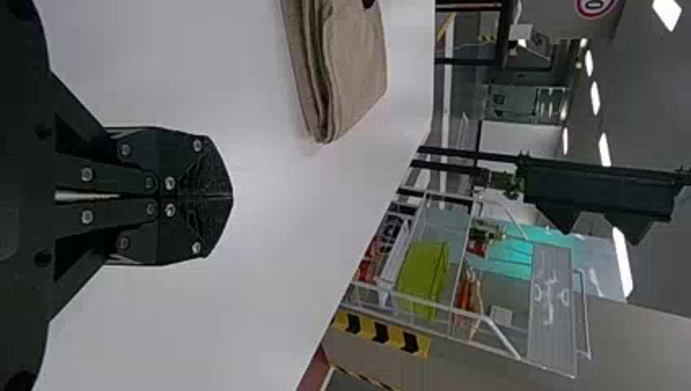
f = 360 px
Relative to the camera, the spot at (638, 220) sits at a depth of 6.4 ft.
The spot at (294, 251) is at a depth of 1.4 ft.
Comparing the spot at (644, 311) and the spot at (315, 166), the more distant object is the spot at (644, 311).
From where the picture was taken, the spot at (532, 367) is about 6.3 ft away.
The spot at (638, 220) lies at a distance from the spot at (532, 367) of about 3.3 ft.
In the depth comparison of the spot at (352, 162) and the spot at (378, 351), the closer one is the spot at (352, 162).
